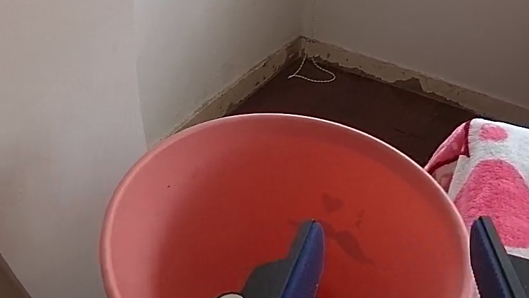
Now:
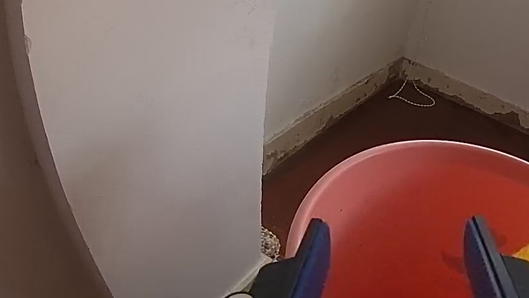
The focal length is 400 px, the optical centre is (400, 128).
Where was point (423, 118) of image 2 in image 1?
[324, 95]
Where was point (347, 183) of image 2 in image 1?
[172, 168]
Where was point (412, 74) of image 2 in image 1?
[311, 51]
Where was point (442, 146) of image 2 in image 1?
[260, 124]
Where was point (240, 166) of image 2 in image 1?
[127, 164]
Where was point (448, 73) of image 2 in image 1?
[346, 47]
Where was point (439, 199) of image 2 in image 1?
[271, 173]
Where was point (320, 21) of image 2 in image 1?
[207, 13]
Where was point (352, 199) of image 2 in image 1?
[182, 181]
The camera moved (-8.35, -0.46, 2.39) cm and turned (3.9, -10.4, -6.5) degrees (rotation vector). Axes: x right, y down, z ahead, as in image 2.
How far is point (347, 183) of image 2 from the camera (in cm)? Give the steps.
In image 1: (172, 168)
Lens distortion: too large to triangulate
Depth ≈ 24.7 cm
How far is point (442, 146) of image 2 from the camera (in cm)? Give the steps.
In image 1: (260, 124)
Lens distortion: too large to triangulate
Depth ≈ 28.7 cm
